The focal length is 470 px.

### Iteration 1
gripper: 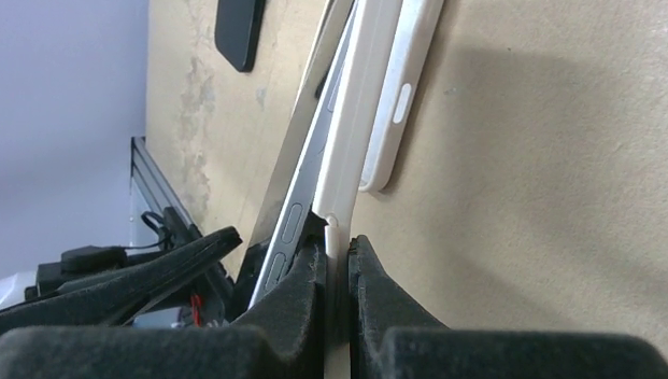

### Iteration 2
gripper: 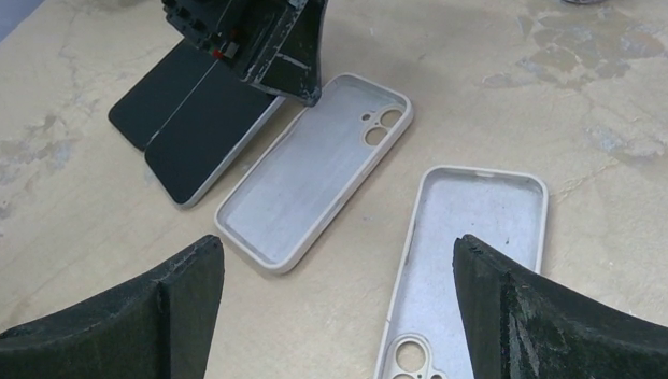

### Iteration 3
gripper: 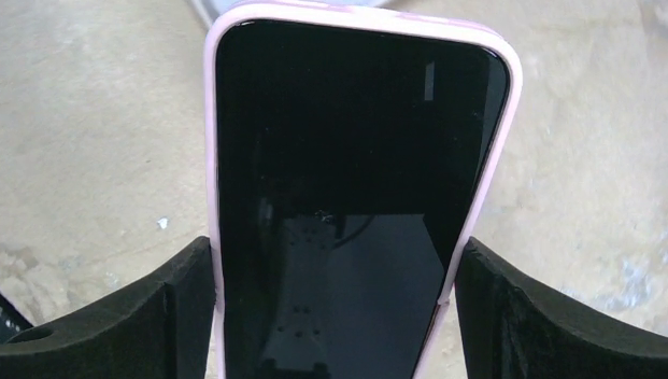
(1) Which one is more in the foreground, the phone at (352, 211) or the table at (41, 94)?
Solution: phone
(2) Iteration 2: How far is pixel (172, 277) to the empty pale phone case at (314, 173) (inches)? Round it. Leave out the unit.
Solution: 9
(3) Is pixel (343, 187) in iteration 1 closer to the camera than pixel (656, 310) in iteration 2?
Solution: yes
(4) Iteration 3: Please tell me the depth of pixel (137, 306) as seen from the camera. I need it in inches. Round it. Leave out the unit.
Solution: 3
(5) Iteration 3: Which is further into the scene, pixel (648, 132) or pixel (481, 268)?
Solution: pixel (648, 132)
